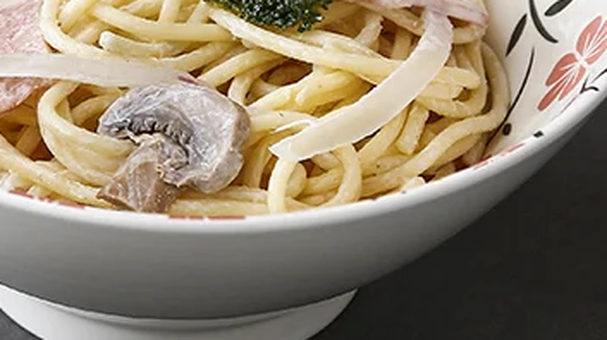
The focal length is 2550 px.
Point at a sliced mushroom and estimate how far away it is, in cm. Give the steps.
Pixel: (174, 143)
Endpoints: (100, 191), (246, 112)
Size in the image = sqrt((246 - 100)^2 + (191 - 112)^2) = 166 px
True size ≈ 3.6 cm
Depth = focal length * true size / size in the image = 2550 * 3.6 / 166 = 55.3 cm
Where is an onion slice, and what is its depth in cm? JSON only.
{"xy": [64, 69], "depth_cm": 56.7}
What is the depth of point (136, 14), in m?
0.609
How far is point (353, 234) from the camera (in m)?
0.486
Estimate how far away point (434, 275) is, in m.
0.574
